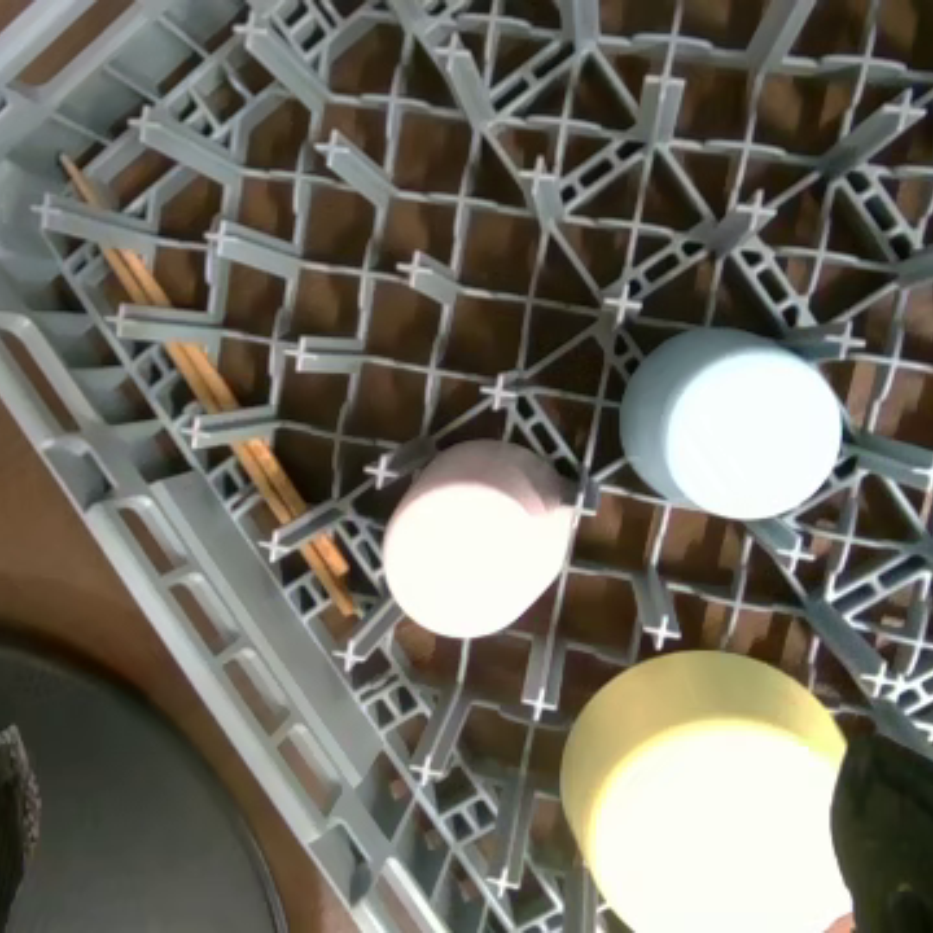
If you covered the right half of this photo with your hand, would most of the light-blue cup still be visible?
No.

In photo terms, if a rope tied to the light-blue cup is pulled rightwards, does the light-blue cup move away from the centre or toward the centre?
Away from the centre.

